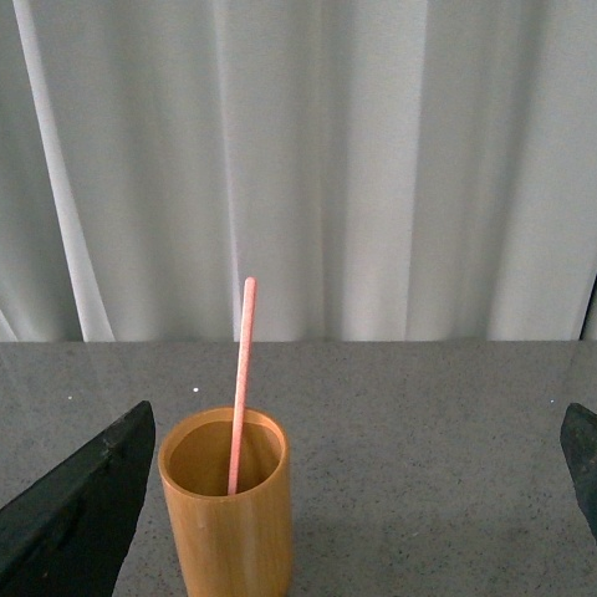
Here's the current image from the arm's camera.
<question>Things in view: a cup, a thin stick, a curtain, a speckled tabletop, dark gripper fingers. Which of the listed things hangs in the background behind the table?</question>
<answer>Curtain</answer>
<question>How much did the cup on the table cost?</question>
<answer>The photo doesn't show what the cup cost, so I can't tell.</answer>
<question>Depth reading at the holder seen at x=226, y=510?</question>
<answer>Around 274mm</answer>
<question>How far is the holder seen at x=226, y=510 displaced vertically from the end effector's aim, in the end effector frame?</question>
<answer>Down 167mm</answer>
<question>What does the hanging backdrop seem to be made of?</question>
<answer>It seems to be made of fabric.</answer>
